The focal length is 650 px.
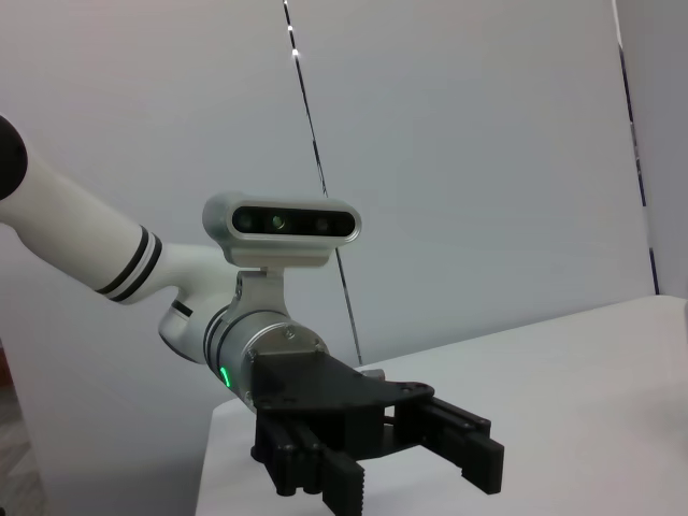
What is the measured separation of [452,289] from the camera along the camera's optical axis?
0.851 m

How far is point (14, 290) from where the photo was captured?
78.2cm

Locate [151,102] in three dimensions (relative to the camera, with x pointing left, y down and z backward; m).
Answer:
(0.239, -0.187, -0.783)

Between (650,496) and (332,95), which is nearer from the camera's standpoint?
(650,496)

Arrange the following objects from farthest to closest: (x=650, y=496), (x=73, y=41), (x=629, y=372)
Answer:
(x=73, y=41) → (x=629, y=372) → (x=650, y=496)

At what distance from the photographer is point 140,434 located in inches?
32.06

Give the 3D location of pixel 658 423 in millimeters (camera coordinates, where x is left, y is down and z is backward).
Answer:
(-240, 128, -514)

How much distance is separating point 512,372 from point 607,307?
9.62 inches

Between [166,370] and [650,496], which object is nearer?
[650,496]

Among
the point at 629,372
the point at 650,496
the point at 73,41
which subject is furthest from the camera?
the point at 73,41

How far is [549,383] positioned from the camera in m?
0.641

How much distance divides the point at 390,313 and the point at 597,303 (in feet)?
0.907

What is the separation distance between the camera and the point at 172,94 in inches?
30.87

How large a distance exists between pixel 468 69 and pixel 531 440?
482mm

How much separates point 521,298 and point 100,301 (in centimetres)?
53.2

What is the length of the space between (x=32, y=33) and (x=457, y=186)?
1.764 ft

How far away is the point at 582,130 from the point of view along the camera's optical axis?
0.842m

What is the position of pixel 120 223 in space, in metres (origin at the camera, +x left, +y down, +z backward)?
(0.171, -0.027, -0.486)

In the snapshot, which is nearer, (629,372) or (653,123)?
(629,372)

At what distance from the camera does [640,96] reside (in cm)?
82.3

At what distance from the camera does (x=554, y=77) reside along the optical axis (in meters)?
0.830

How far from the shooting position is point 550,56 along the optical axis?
82.7cm

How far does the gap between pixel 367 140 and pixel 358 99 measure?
51mm
